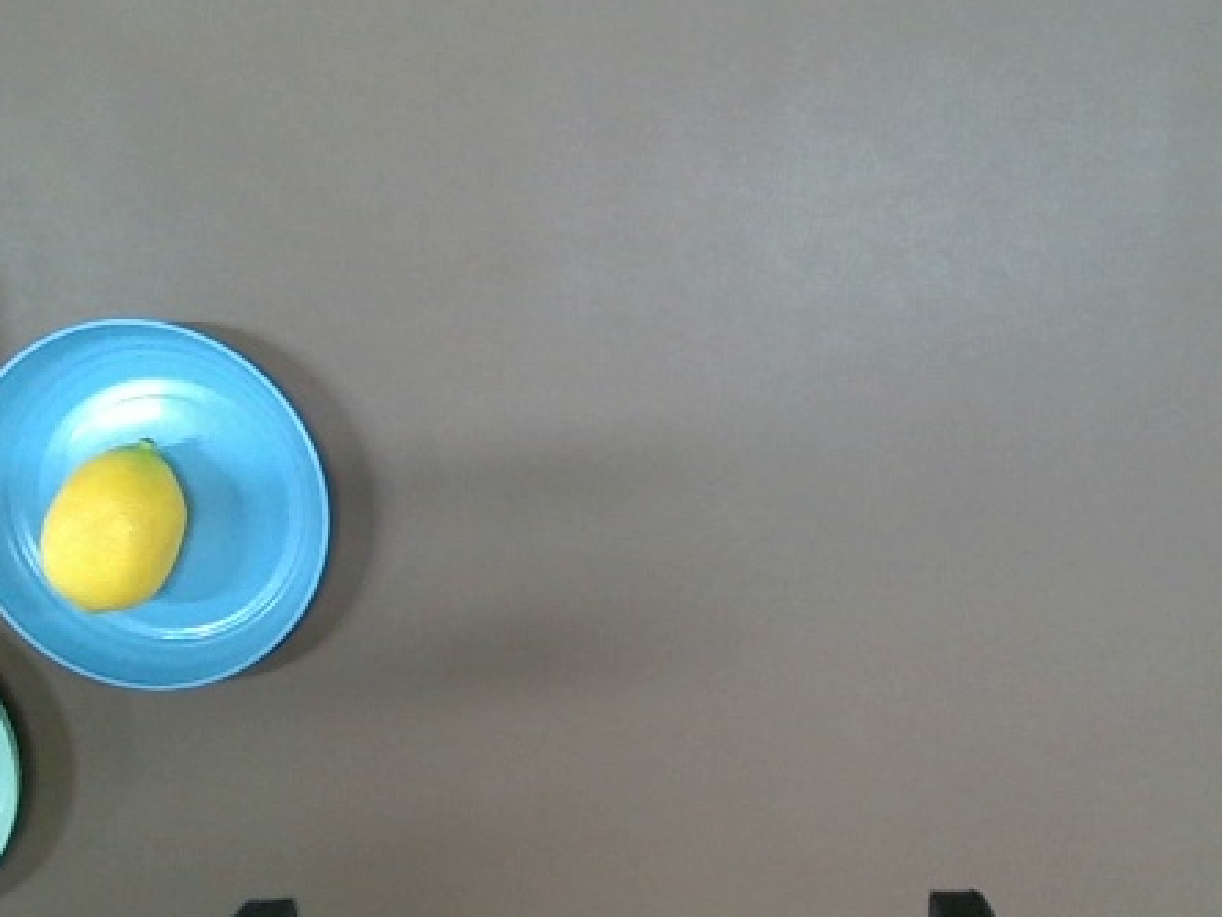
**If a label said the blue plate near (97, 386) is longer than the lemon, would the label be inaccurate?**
No.

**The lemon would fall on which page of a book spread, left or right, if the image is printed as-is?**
Left.

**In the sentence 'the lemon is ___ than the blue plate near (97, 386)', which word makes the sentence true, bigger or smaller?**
Smaller.

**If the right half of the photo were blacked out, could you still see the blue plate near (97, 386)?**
Yes.

